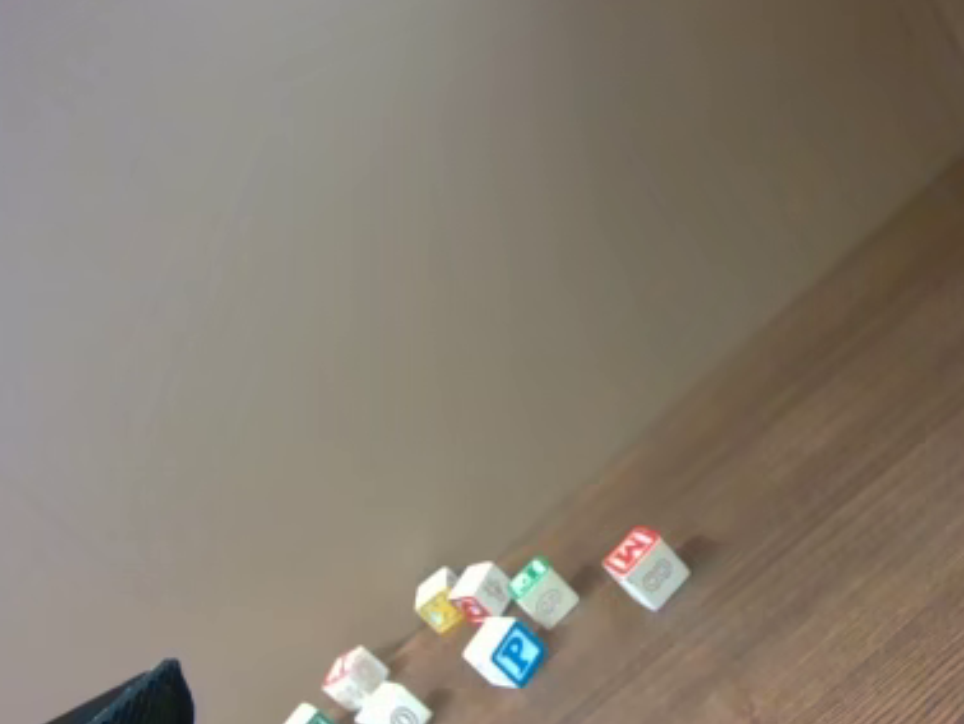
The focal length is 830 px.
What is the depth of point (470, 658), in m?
0.496
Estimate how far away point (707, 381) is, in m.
0.651
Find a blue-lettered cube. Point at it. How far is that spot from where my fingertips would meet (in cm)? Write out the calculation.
Where the fingertips would meet: pixel (589, 714), depth ≈ 9.5 cm
Blue-lettered cube: pixel (506, 651), depth ≈ 48.9 cm
Forward = object depth - fingertip depth = 48.9 - 9.5 = 39.4 cm
Right of the fingertips ≈ -5.0 cm
Down from the fingertips ≈ 10.8 cm
Straight-line distance = sqrt(forward^2 + right^2 + down^2) = sqrt(39.4^2 + (-5.0)^2 + 10.8^2) = 41.2 cm
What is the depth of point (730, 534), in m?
0.468
